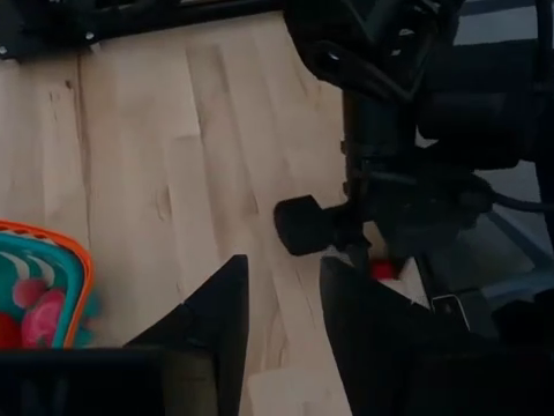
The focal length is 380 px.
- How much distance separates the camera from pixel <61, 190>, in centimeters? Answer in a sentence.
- The z-distance from the camera to pixel <61, 190> is 40.1 centimeters.
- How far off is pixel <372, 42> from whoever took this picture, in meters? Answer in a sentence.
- Pixel <372, 42> lies at roughly 0.226 meters from the camera.
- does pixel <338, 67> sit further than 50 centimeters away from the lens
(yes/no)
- No.
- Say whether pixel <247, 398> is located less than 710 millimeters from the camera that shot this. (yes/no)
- Yes.
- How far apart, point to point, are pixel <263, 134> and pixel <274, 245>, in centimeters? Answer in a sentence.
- Measured point to point, pixel <263, 134> and pixel <274, 245> are 13.6 centimeters apart.
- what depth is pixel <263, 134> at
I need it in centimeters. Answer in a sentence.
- Along the camera's viewing axis, pixel <263, 134> is 44.6 centimeters out.
